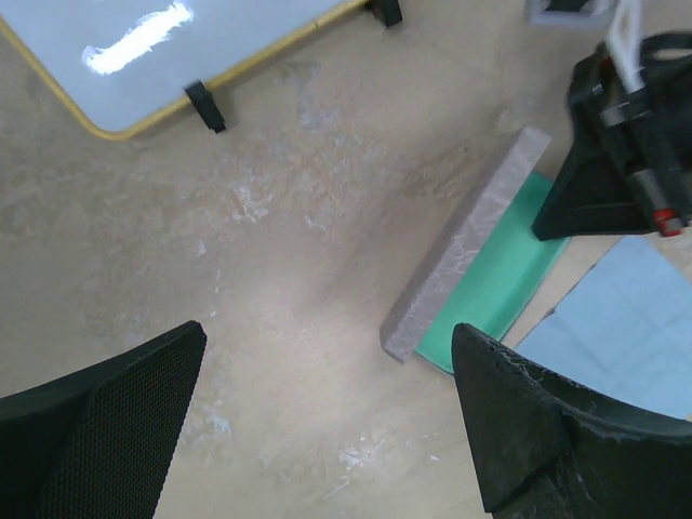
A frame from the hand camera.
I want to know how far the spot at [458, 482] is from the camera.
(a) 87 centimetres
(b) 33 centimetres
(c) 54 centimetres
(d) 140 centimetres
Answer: b
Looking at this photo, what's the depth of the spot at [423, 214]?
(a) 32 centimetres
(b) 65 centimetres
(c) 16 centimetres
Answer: a
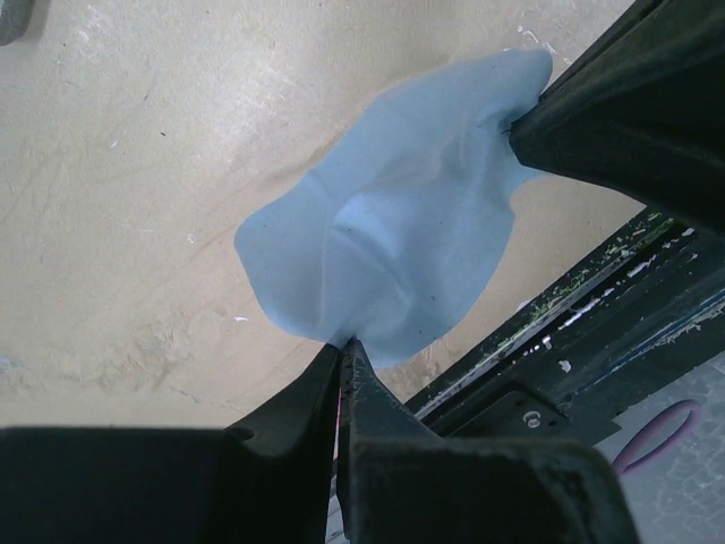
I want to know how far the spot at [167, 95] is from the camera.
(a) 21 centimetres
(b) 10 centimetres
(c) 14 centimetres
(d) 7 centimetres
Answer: a
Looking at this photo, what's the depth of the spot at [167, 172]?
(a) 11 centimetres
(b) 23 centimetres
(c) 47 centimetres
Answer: b
